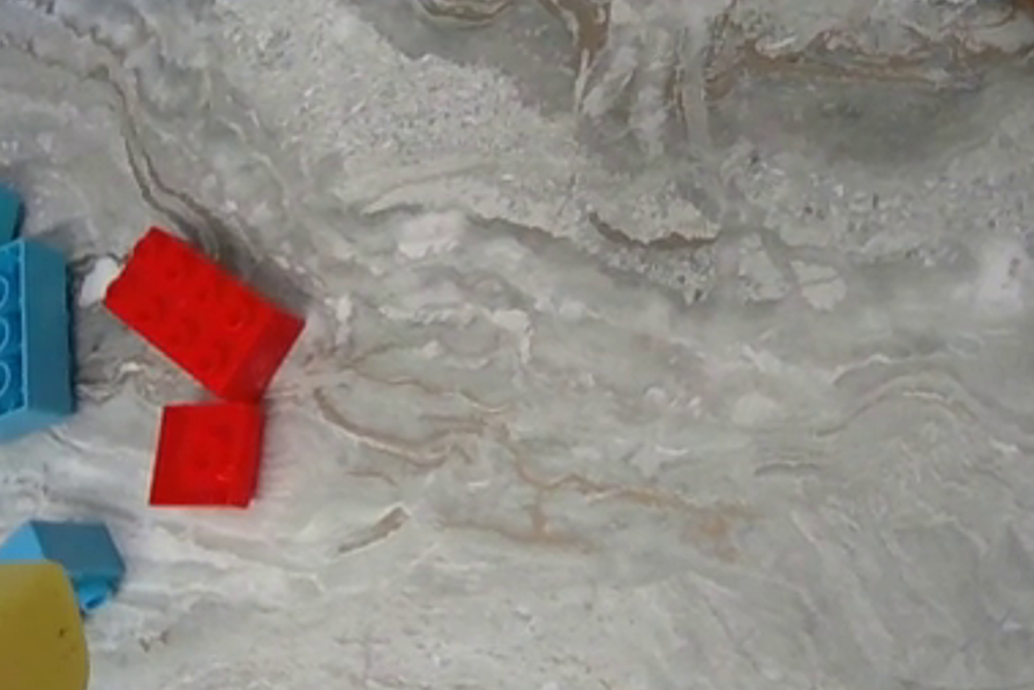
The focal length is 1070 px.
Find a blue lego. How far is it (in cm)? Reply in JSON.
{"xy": [15, 306], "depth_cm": 37.1}
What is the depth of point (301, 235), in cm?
36.0
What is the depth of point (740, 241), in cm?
30.4
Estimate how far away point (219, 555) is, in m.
0.329
